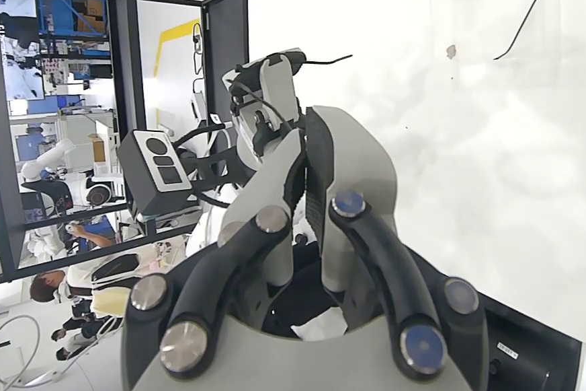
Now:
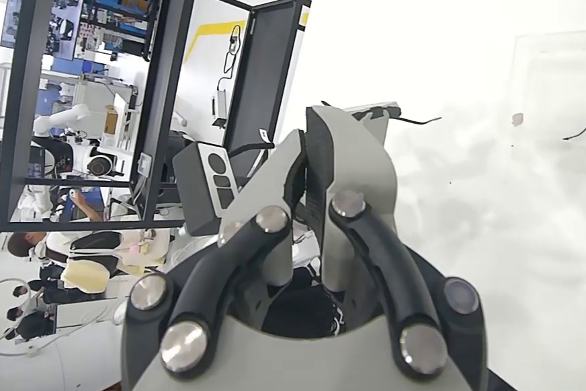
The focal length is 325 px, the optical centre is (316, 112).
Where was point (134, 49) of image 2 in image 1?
[103, 72]
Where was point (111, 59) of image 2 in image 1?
[84, 88]
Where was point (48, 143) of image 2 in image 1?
[42, 185]
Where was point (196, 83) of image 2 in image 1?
[172, 91]
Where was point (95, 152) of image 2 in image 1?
[90, 183]
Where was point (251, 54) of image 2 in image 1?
[213, 50]
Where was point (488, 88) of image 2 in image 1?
[422, 27]
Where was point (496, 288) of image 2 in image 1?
[465, 212]
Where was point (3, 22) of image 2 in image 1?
out of view
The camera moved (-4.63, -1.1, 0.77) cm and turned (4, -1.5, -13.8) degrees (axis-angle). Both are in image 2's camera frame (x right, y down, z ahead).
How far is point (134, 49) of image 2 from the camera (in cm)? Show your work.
Same point in image 1: (103, 72)
Lens distortion: small
Corrected for the turn = (103, 72) rotated by (-4, 1.5, 13.8) degrees = (130, 48)
Shift in x = 130 - 134 = -4 px, too small to triangulate
Estimated depth ≈ 438.9 cm
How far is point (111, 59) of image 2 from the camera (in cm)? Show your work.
Same point in image 1: (84, 88)
Lens distortion: small
Corrected for the turn = (84, 88) rotated by (-4, 1.5, 13.8) degrees = (108, 59)
Shift in x = 108 - 111 = -3 px, too small to triangulate
Estimated depth ≈ 430.1 cm
